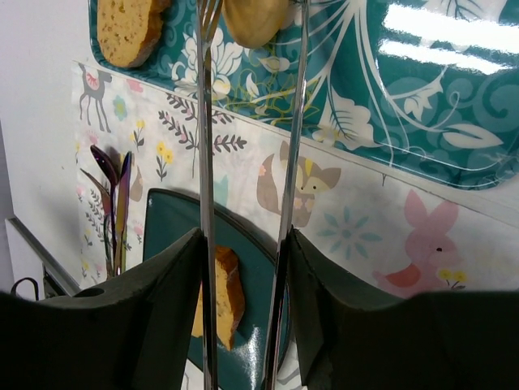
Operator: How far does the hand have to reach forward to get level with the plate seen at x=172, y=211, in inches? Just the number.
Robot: 3.8
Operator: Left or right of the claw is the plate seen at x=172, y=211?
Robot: left
